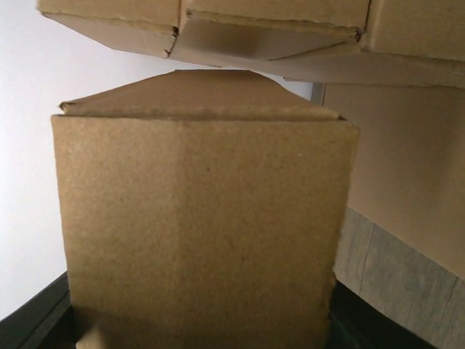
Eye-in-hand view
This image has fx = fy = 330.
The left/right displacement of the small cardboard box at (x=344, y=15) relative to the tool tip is 0.048m right.
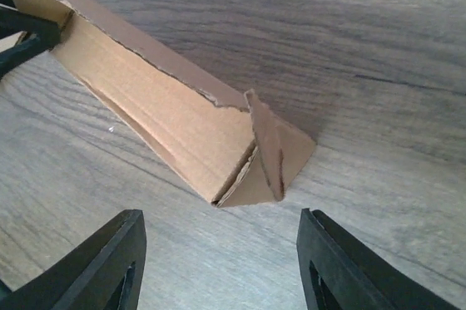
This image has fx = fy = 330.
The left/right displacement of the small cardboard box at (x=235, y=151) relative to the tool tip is 0.006m right.
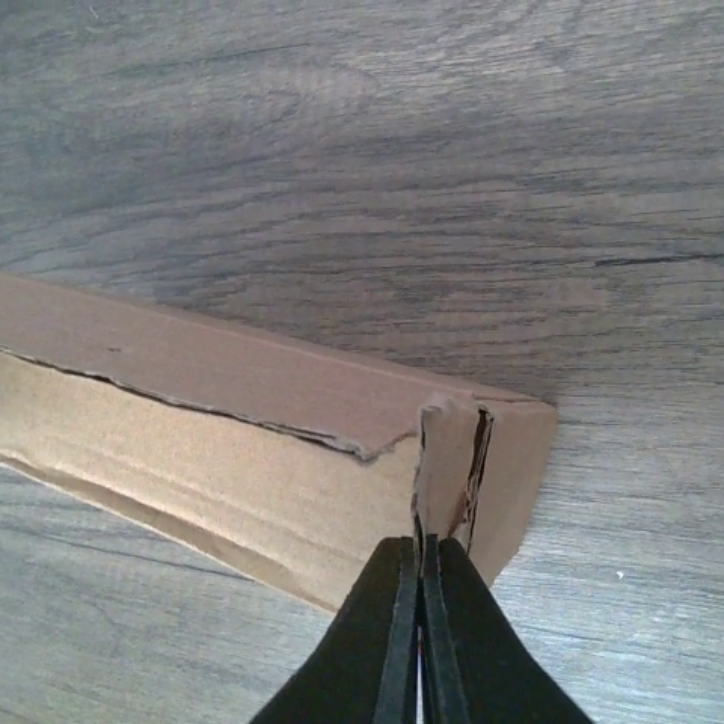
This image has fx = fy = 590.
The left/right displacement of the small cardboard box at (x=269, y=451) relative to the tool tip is 0.034m left.
